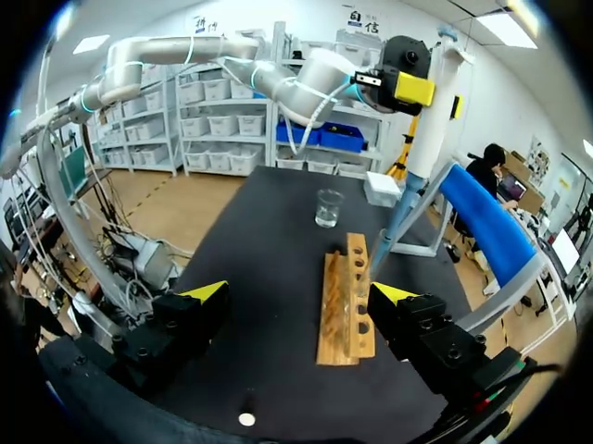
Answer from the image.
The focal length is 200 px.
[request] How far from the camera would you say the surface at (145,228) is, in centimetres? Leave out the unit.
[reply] 143.6
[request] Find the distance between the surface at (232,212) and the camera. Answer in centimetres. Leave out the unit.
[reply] 54.0
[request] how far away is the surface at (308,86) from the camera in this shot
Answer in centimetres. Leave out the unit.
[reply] 31.6
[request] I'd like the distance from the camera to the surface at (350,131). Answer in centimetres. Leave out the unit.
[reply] 200.0
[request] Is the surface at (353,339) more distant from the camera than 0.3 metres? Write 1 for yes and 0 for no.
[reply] 0
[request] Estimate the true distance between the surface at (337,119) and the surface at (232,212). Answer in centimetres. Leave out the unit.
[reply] 209.4
